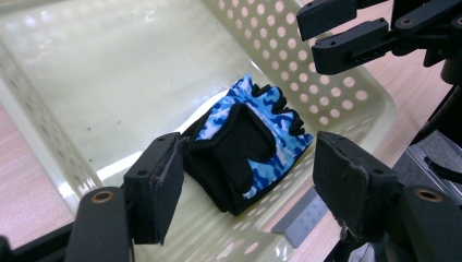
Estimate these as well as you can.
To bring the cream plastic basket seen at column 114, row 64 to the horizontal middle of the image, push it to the right.
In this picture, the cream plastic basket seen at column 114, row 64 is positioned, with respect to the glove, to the left.
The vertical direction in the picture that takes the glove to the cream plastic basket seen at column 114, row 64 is up.
